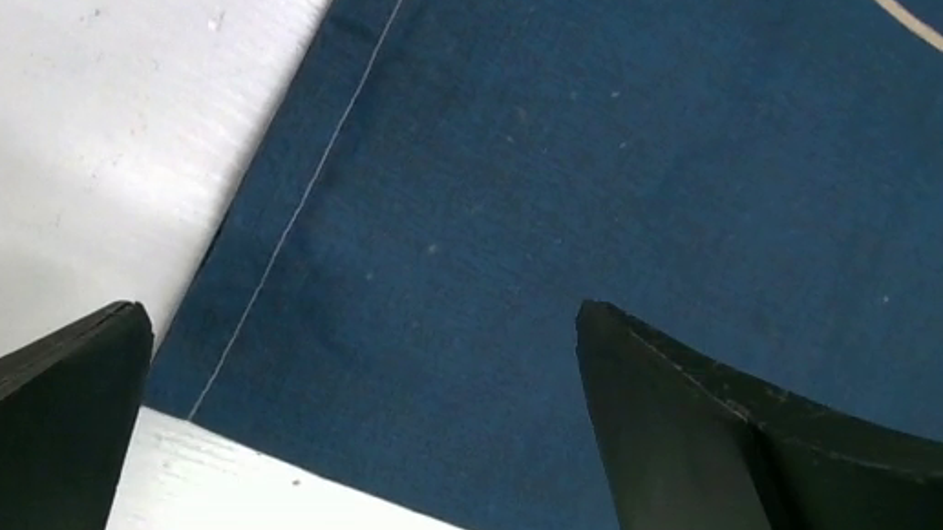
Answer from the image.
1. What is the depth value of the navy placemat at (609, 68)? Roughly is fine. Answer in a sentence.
I'd estimate 241 mm.
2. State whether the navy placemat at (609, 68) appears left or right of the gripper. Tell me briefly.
From what I can see, right.
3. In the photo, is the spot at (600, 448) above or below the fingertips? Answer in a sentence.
The spot at (600, 448) appears below the fingertips in the photo.
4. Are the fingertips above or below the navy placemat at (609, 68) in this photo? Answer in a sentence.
In the photo, the fingertips are below the navy placemat at (609, 68).
